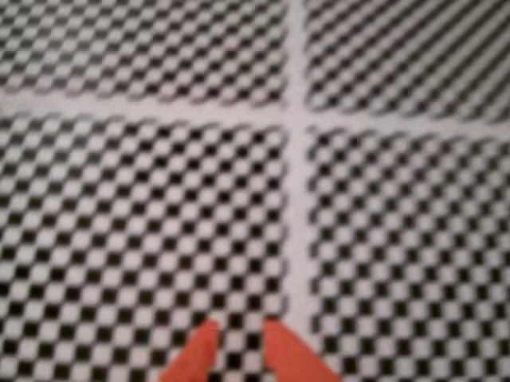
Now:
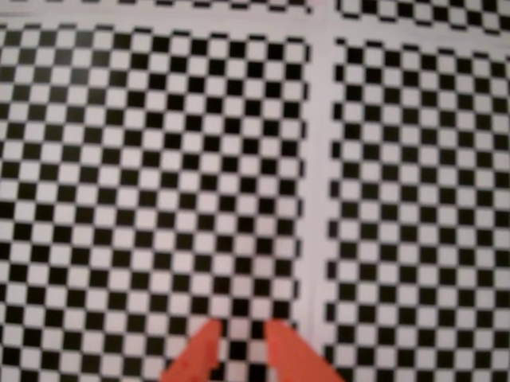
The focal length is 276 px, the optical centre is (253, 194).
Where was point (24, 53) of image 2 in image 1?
[42, 140]
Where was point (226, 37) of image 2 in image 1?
[218, 127]
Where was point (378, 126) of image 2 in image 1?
[347, 198]
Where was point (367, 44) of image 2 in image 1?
[333, 131]
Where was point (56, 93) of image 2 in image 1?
[70, 174]
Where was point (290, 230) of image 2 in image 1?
[275, 293]
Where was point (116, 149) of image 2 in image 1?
[120, 222]
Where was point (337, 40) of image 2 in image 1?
[308, 129]
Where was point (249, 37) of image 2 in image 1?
[236, 127]
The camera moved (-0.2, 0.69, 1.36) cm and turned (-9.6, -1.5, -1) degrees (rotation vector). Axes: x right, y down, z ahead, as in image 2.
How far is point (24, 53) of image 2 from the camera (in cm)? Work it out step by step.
Same point in image 1: (42, 140)
Lens distortion: small
With the camera's turn undone = (42, 140) rotated by (9.6, 1.5, 1) degrees = (45, 88)
Shift in y = 88 - 53 = 35 px
Pixels from centre = 88 - 194 = -106 px
Depth = (focal length * move down - pixels from centre * move ahead) / shift = (276 * 0.69 - (-106) * 1.36) / 35 = (190.44 - (-144.16)) / 35 = 334.6 / 35 = 9.6 cm
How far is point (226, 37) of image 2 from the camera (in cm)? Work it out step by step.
Same point in image 1: (218, 127)
Lens distortion: small
With the camera's turn undone = (218, 127) rotated by (9.6, 1.5, 1) degrees = (225, 75)
Shift in y = 75 - 37 = 38 px
Pixels from centre = 75 - 194 = -119 px
Depth = (focal length * move down - pixels from centre * move ahead) / shift = (276 * 0.69 - (-119) * 1.36) / 38 = (190.44 - (-161.84)) / 38 = 352.28 / 38 = 9.3 cm
